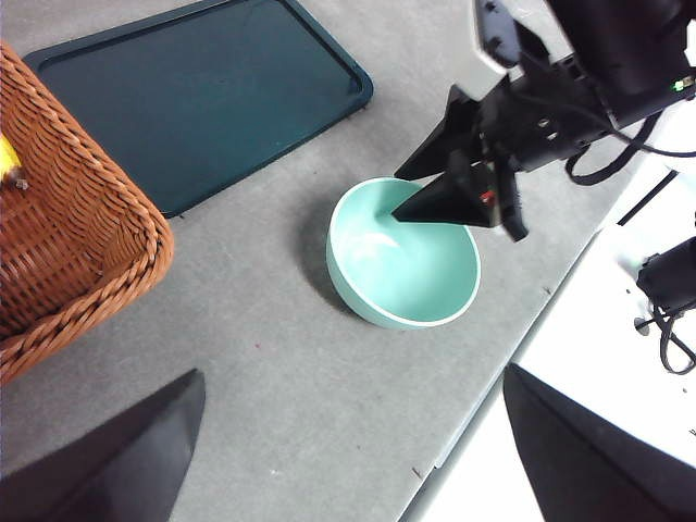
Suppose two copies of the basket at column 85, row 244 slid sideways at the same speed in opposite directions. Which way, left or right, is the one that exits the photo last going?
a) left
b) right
b
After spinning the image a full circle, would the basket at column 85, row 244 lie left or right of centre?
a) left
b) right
a
